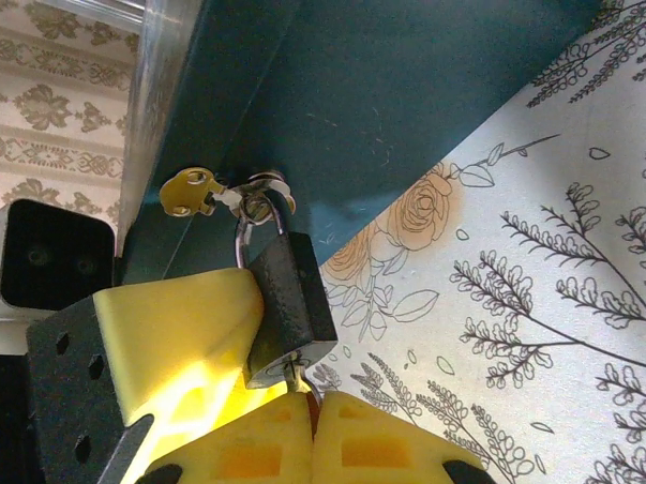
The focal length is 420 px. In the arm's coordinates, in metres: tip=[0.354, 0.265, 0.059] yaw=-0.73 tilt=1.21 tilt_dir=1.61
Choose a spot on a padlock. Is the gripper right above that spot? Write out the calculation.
Padlock: pixel (290, 306)
Where the gripper would land: (453, 407)
Error right in the image ≈ 0.007 m (measured parallel to the ground, though from here the point appears left of the landing spot)
Error up in the image ≈ 0.022 m
Image right, in the arm's axes = (cos(yaw), sin(yaw)) = (cos(-0.73), sin(-0.73)) = (0.745, -0.667)
Image up, in the arm's axes = (-sin(yaw), cos(yaw)) = (0.667, 0.745)
Move = error right × image right + error up × image up = 0.007 × (0.745, -0.667) + 0.022 × (0.667, 0.745) = (0.020, 0.012) m
New position = tip + move = (0.354, 0.265) + (0.020, 0.012) = (0.374, 0.277) m
Length of the move = √(0.020² + 0.012²) = 0.023 m
Lined up (within 0.02 m)? 0.023 ≥ 0.02, so no
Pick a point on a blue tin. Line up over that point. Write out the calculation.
Blue tin: pixel (410, 95)
Where the gripper would land: (453, 407)
Error right in the image ≈ 0.028 m (measured parallel to the ground, though from here the point appears left of the landing spot)
Error up in the image ≈ 0.069 m
Image right, in the arm's axes = (cos(yaw), sin(yaw)) = (cos(-0.73), sin(-0.73)) = (0.745, -0.667)
Image up, in the arm's axes = (-sin(yaw), cos(yaw)) = (0.667, 0.745)
Move = error right × image right + error up × image up = 0.028 × (0.745, -0.667) + 0.069 × (0.667, 0.745) = (0.067, 0.033) m
New position = tip + move = (0.354, 0.265) + (0.067, 0.033) = (0.421, 0.298) m
Length of the move = √(0.067² + 0.033²) = 0.075 m
Lined up already (within 0.02 m)? 0.075 ≥ 0.02, so no
